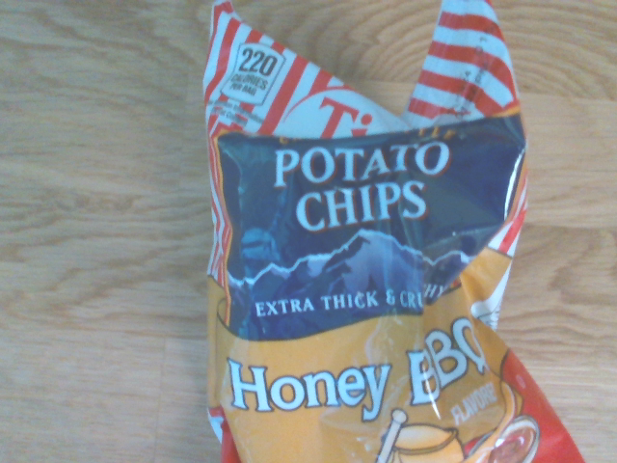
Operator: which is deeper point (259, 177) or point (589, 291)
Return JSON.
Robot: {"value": "point (589, 291)"}
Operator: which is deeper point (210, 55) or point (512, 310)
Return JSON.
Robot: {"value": "point (512, 310)"}
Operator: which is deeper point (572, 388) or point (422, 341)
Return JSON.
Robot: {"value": "point (572, 388)"}
